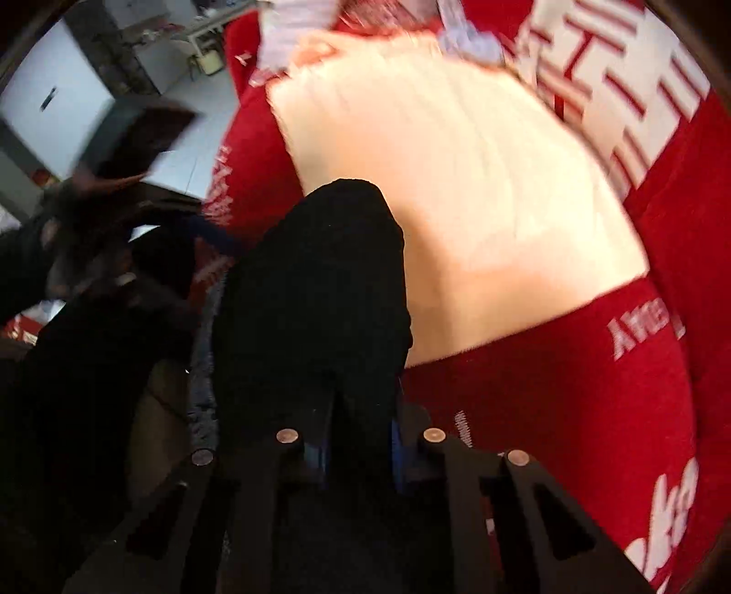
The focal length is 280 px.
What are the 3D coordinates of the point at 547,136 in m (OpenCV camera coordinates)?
(0.241, -0.224, 0.246)

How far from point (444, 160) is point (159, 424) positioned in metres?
0.394

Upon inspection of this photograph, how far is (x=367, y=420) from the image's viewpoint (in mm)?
101

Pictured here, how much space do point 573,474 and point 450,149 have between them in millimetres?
308

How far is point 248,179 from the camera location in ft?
0.914

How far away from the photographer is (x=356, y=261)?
13.9 cm

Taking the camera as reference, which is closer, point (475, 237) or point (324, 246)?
point (324, 246)

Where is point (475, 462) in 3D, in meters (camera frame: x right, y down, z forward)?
(0.034, 0.044, 0.069)

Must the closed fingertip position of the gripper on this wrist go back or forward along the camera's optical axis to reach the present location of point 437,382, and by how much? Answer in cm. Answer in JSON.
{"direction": "forward", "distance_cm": 4.0}

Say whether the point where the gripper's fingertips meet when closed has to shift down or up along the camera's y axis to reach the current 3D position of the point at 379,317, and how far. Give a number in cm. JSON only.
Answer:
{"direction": "up", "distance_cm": 3.4}

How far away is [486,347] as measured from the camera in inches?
6.87

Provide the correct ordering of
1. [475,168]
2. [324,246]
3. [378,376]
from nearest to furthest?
[378,376] → [324,246] → [475,168]

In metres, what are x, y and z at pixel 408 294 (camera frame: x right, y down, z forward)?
(0.035, -0.013, 0.196)

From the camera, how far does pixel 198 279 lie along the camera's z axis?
25.9 centimetres

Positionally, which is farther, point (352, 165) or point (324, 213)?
point (352, 165)

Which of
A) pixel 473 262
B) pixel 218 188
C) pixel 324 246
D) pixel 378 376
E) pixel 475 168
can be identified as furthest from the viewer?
pixel 218 188

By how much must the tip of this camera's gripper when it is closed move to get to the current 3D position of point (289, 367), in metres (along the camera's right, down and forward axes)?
(-0.035, -0.009, 0.006)

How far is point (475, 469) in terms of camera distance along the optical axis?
64 millimetres

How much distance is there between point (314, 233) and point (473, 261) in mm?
122

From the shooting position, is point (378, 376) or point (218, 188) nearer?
point (378, 376)

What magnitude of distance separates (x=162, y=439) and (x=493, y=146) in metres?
0.467

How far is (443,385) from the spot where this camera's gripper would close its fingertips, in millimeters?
66

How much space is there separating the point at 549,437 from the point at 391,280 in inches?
5.96

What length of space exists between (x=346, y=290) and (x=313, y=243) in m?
0.040

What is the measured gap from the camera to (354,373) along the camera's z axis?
0.375ft

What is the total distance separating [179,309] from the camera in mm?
149

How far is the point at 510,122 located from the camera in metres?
0.253
